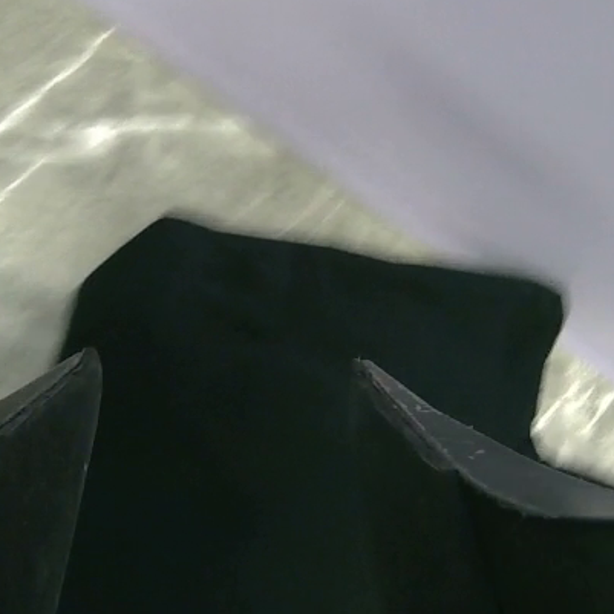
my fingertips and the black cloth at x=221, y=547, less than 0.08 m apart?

no

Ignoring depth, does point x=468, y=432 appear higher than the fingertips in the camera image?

no

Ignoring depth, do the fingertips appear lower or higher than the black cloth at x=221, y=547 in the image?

higher

